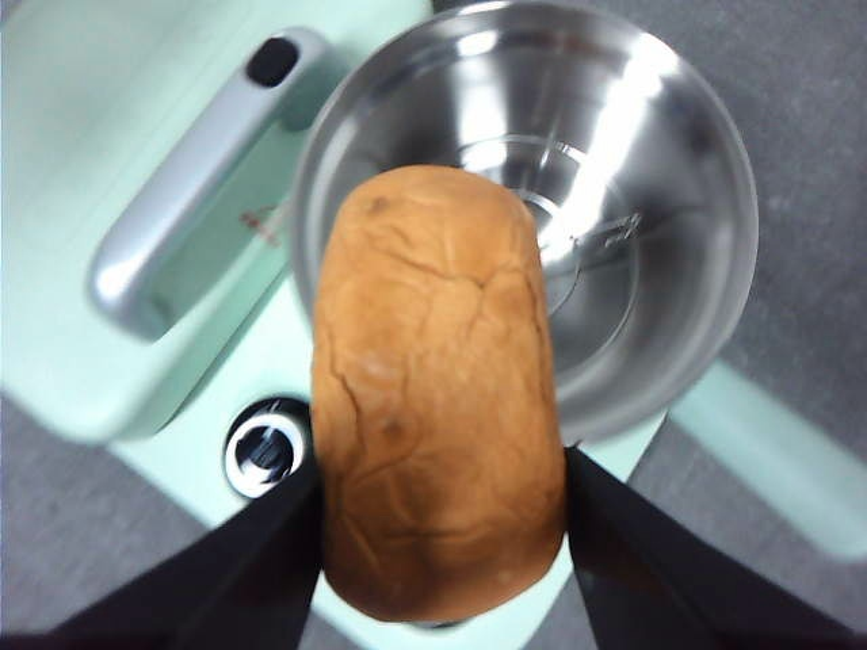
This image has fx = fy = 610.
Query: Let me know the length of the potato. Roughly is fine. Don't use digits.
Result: three inches
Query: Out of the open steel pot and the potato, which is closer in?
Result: the potato
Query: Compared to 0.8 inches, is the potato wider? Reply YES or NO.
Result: YES
